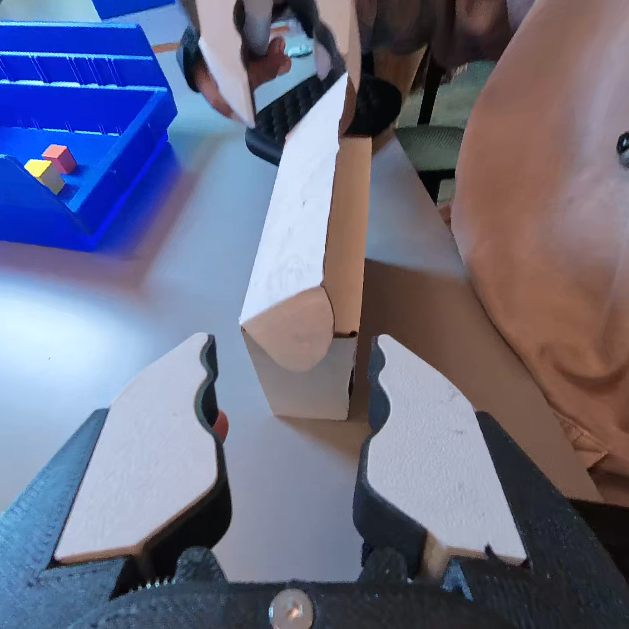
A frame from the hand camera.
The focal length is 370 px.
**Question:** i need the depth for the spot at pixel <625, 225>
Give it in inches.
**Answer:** 9.9 in

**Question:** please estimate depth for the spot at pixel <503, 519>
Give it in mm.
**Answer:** 64 mm

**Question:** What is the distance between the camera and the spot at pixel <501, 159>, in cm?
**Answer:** 32.0 cm

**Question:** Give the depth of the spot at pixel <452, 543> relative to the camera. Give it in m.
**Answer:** 0.059 m

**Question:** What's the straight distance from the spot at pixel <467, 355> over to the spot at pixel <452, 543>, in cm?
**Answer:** 23.4 cm

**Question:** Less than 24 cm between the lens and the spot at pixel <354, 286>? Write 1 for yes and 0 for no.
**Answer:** 1

